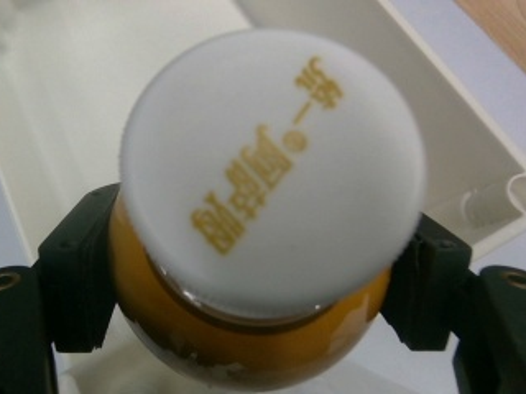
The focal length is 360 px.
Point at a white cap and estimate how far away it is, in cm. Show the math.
Location: (273, 151)
Opposite edges: (139, 237), (405, 104)
Size in pixels = √((405 − 139)² + (237 − 104)²) = 297 px
Physical size ≈ 3.9 cm
Depth = focal length × physical size / size in pixels = 360 × 3.9 / 297 = 4.7 cm
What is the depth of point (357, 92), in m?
0.048
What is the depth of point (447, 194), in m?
0.175
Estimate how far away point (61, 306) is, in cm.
7.0
